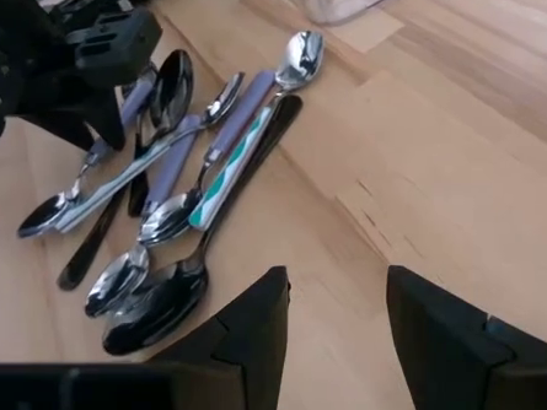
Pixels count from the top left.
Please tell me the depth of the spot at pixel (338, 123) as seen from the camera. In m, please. 0.272 m
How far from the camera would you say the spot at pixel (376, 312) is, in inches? 7.7 in
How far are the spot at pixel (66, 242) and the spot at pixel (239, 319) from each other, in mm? 278 mm
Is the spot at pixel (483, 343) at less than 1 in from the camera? Nope
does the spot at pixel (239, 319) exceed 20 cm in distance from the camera Nope
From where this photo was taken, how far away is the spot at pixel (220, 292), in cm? 23.5 cm
